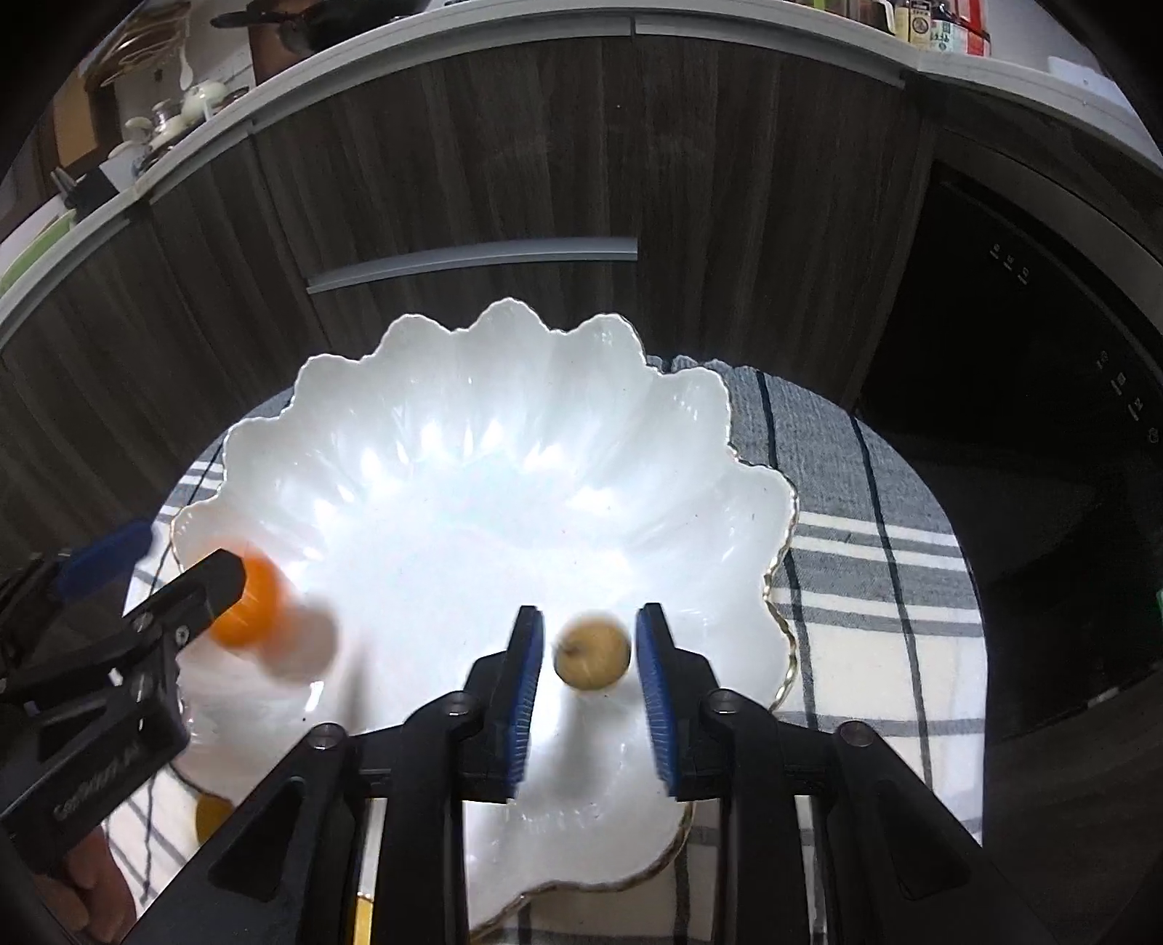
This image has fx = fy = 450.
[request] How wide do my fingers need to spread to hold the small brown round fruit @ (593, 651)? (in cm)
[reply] 2.0
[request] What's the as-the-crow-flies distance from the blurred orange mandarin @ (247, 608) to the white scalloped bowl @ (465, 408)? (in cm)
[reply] 15.9
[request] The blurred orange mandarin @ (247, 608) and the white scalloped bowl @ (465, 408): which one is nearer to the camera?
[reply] blurred orange mandarin
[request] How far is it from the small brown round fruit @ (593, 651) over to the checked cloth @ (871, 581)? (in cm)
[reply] 16.6
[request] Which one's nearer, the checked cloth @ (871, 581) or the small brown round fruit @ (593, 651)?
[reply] small brown round fruit
